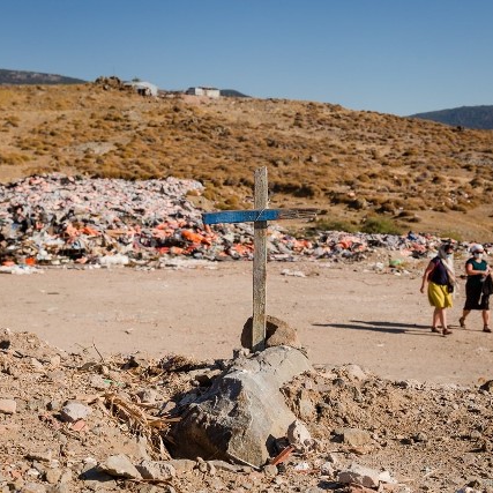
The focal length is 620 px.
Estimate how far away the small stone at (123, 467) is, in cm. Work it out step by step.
Edges: (98, 466), (139, 472)
Actual span ~ 24.6 cm
Span in the image = sqrt((139 - 98)**2 + (472 - 466)**2) = 41 px
Distance = focal length * actual span / span in the image = 620 * 24.6 / 41 = 372.0 cm
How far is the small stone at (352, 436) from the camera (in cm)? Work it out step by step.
Edges: (333, 434), (372, 437)
Actual span ~ 29.1 cm
Span in the image = sqrt((372 - 333)**2 + (437 - 434)**2) = 39 px
Distance = focal length * actual span / span in the image = 620 * 29.1 / 39 = 462.6 cm
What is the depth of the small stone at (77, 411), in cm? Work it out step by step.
Edges: (60, 411), (91, 411)
Actual span ~ 21.6 cm
Span in the image = 91 - 60 = 31 px
Distance = focal length * actual span / span in the image = 620 * 21.6 / 31 = 432.0 cm
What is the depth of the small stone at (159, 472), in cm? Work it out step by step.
Edges: (137, 469), (176, 471)
Actual span ~ 23.6 cm
Span in the image = sqrt((176 - 137)**2 + (471 - 469)**2) = 39 px
Distance = focal length * actual span / span in the image = 620 * 23.6 / 39 = 375.2 cm
